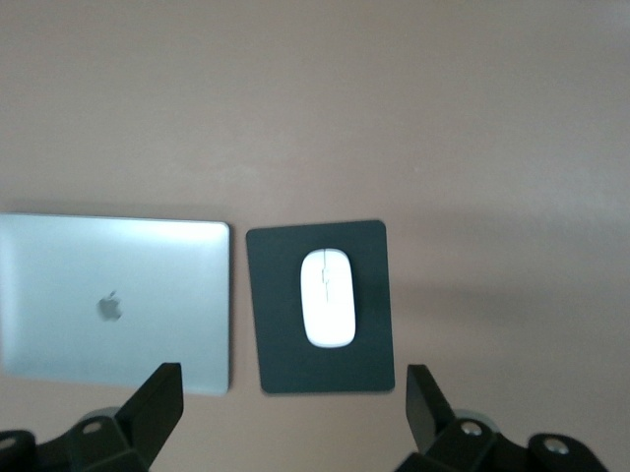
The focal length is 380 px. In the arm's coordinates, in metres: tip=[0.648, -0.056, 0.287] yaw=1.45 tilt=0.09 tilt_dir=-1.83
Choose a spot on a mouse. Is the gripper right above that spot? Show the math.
Mouse: pixel (327, 272)
Going straight down, the gripper lands at: (331, 277)
Offset right in the picture ≈ -0.004 m
Offset up in the picture ≈ 0.006 m
Picture right, in the arm's axes = (cos(yaw), sin(yaw)) = (cos(1.45), sin(1.45)) = (0.121, 0.993)
Picture up, in the arm's axes = (-sin(yaw), cos(yaw)) = (-0.993, 0.121)
Move = offset right × picture right + offset up × picture up = -0.004 × (0.121, 0.993) + 0.006 × (-0.993, 0.121) = (-0.006, -0.003) m
New position = tip + move = (0.648, -0.056) + (-0.006, -0.003) = (0.642, -0.059) m
Length of the move = √((-0.006)² + (-0.003)²) = 0.007 m
Lined up (within 0.02 m)? 0.007 < 0.02, so yes
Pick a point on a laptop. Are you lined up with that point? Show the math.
Laptop: pixel (108, 299)
Going straight down, the gripper lands at: (331, 277)
Offset right in the picture ≈ -0.274 m
Offset up in the picture ≈ -0.029 m
Picture right, in the arm's axes = (cos(yaw), sin(yaw)) = (cos(1.45), sin(1.45)) = (0.121, 0.993)
Picture up, in the arm's axes = (-sin(yaw), cos(yaw)) = (-0.993, 0.121)
Move = offset right × picture right + offset up × picture up = -0.274 × (0.121, 0.993) + (-0.029) × (-0.993, 0.121) = (-0.004, -0.276) m
New position = tip + move = (0.648, -0.056) + (-0.004, -0.276) = (0.644, -0.332) m
Length of the move = √((-0.004)² + (-0.276)²) = 0.276 m
Lined up (within 0.02 m)? 0.276 ≥ 0.02, so no
